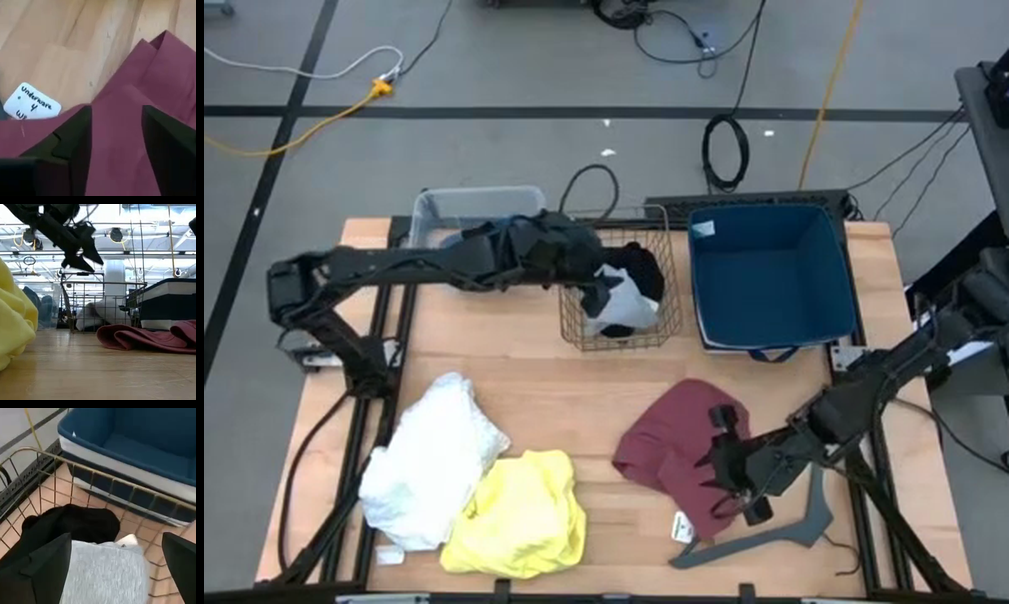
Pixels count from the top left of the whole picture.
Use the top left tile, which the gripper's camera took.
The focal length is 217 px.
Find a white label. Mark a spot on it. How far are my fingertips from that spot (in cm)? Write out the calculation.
Where the fingertips would meet: pixel (116, 113), depth ≈ 10.9 cm
White label: pixel (31, 102), depth ≈ 21.9 cm
Forward = object depth − fingertip depth = 21.9 − 10.9 = 11.0 cm
Right of the fingertips ≈ -7.5 cm
Down from the fingertips ≈ 0.8 cm
Straight-line distance = √(forward² + right² + down²) = √(11.0² + (-7.5)² + 0.8²) = 13.3 cm
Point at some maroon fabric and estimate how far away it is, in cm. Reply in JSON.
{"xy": [168, 95], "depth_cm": 21.9}
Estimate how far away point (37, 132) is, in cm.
19.9
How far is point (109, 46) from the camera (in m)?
0.255
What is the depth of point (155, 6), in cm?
28.5
